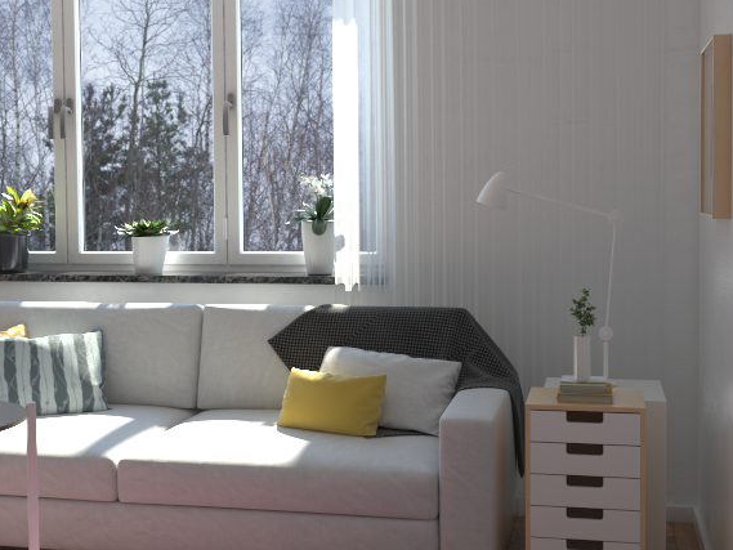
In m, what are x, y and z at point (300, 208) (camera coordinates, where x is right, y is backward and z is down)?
(-0.29, -4.94, -0.29)

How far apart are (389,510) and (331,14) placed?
2.28 metres

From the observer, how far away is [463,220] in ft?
14.7

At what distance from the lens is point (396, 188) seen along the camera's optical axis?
14.9 feet

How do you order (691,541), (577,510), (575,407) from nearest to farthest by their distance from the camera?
(575,407)
(577,510)
(691,541)

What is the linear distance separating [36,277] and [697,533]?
2.88 m

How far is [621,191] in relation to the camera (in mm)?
4366

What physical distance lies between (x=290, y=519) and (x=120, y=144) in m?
2.20

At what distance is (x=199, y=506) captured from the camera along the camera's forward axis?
3.67m

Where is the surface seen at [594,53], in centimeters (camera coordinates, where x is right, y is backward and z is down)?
(87, -435, -84)

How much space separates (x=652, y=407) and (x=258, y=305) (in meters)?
1.55

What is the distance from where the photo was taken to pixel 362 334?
4.28m

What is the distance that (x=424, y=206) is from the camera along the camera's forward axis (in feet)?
14.7

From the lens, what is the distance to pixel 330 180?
16.0 ft

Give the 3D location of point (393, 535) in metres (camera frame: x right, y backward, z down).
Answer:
(0.08, -3.52, 0.79)

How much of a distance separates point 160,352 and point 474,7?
181cm

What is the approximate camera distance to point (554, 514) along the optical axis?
11.3ft

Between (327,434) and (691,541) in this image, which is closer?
(327,434)

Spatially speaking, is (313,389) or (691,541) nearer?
(313,389)

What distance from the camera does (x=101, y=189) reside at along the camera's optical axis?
513cm

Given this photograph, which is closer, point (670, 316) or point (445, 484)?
point (445, 484)

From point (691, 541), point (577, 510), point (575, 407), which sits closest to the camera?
point (575, 407)

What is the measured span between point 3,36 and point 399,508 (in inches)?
119
